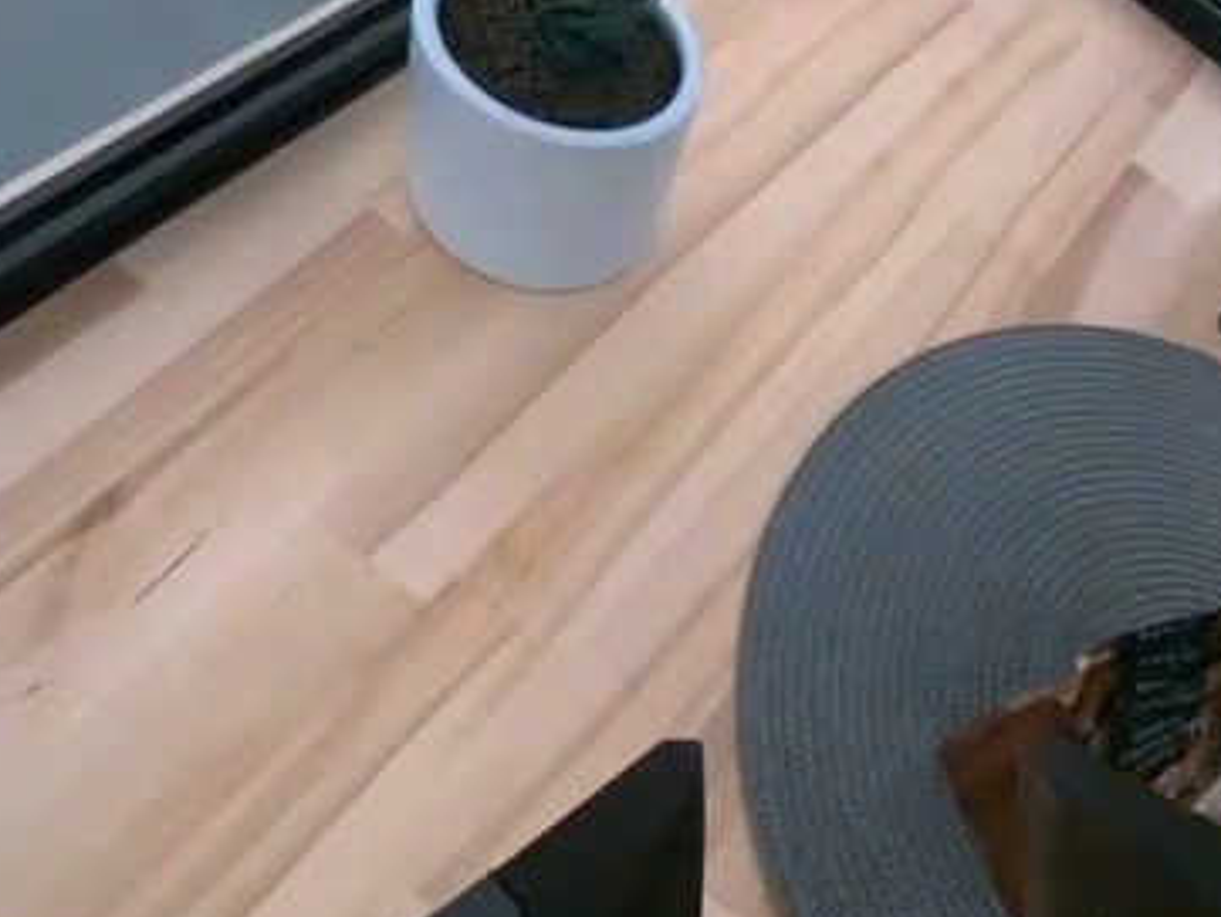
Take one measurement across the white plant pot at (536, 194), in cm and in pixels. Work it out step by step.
Physical size ≈ 9.1 cm
Edges: (412, 135), (682, 147)
Size in pixels = √((682 - 412)² + (147 - 135)²) = 270 px
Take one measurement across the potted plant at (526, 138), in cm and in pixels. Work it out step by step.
Physical size ≈ 9.3 cm
Edges: (410, 138), (684, 138)
Size in pixels = 684 - 410 = 274 px
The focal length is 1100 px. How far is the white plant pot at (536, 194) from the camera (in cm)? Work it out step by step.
Depth = focal length · physical size / size in pixels = 1100 · 9.1 / 270 = 37.1 cm
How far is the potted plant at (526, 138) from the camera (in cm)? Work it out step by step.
Depth = focal length · physical size / size in pixels = 1100 · 9.3 / 274 = 37.3 cm
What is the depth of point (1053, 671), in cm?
40.4
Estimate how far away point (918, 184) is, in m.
0.487
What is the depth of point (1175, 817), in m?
0.086
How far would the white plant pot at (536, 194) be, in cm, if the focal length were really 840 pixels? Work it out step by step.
Depth = focal length · physical size / size in pixels = 840 · 9.1 / 270 = 28.3 cm
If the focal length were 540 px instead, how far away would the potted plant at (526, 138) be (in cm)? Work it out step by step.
Depth = focal length · physical size / size in pixels = 540 · 9.3 / 274 = 18.3 cm
